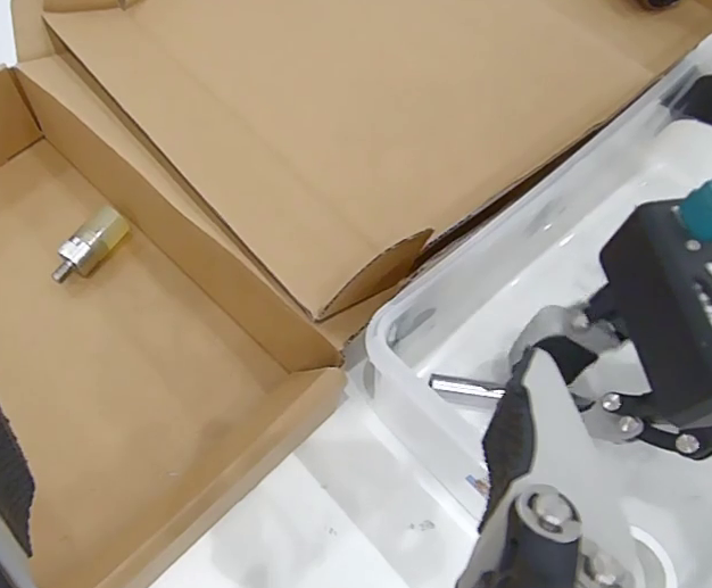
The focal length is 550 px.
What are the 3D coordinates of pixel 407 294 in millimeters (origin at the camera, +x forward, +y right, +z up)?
(245, 22, 0)

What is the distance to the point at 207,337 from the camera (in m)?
0.328

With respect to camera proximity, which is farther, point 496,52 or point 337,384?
point 496,52

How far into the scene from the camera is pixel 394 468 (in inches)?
11.87

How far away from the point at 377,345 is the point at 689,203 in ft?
0.378

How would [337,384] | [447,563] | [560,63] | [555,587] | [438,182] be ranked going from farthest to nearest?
[560,63]
[438,182]
[447,563]
[337,384]
[555,587]

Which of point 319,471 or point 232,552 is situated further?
point 319,471

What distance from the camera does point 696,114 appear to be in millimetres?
391

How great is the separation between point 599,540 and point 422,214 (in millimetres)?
248

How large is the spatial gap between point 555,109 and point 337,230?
156 millimetres

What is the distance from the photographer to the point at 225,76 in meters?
0.368

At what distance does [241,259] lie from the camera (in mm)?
280

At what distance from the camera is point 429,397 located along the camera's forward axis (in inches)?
9.11

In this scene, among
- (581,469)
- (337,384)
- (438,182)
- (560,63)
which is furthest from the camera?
(560,63)

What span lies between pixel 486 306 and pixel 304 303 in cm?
13.5

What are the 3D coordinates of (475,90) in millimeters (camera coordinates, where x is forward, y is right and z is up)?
(365, 73, 126)

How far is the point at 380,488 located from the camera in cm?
29.5

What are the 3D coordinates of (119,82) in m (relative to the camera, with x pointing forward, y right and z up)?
(0.338, -0.152, 0.140)

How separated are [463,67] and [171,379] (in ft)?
0.883

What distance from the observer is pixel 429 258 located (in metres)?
0.308

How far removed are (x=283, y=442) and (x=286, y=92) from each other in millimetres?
232

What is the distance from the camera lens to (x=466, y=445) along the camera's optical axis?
22.7 cm

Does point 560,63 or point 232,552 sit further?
point 560,63
